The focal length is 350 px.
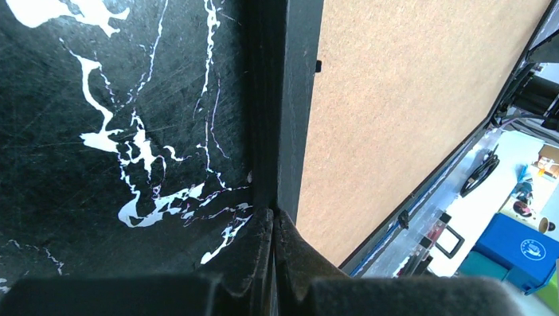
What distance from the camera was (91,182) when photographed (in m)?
0.089

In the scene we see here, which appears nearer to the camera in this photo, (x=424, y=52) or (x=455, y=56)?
(x=424, y=52)

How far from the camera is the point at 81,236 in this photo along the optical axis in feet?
0.313

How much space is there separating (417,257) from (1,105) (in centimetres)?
109.0

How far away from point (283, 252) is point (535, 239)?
277.8 centimetres

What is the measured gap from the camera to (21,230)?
0.081m

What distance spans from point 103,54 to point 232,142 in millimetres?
55

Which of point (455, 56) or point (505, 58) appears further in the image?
point (505, 58)

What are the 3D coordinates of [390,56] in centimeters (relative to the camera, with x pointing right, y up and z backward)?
(5.4, 4.9, -17.0)

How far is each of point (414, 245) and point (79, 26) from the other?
90.7 centimetres

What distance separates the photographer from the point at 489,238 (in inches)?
88.86

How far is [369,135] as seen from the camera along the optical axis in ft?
0.667

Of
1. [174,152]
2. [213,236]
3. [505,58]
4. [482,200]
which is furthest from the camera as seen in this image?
[482,200]

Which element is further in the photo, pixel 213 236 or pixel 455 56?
pixel 455 56

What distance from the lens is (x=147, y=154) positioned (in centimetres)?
9.8

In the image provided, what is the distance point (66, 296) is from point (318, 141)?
0.445 ft

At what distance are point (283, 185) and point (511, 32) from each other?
309 millimetres

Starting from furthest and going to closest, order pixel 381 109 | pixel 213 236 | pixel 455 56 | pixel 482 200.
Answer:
pixel 482 200, pixel 455 56, pixel 381 109, pixel 213 236

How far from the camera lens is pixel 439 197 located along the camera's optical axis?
67.5 centimetres

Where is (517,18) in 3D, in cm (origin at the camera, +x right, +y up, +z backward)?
(21.5, 12.5, -31.4)

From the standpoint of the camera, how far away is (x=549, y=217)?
2389mm

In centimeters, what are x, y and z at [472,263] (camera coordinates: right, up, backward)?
(129.8, -71.2, -226.9)

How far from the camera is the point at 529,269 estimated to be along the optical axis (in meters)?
2.115
